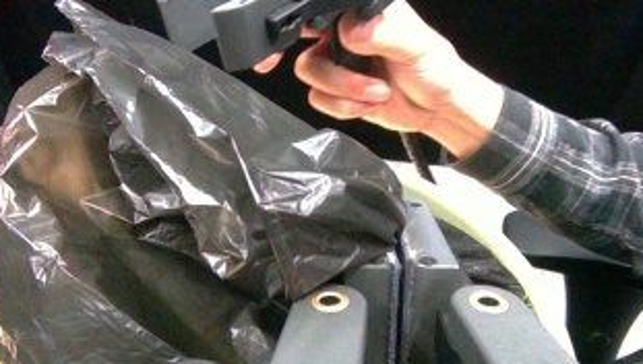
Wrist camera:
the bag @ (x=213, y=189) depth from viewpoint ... 8.8 centimeters.
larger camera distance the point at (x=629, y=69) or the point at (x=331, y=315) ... The point at (x=629, y=69).
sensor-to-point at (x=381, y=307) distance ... 8.8 centimeters.
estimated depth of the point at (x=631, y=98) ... 118.4 centimeters.
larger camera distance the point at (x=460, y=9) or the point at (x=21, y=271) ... The point at (x=460, y=9).
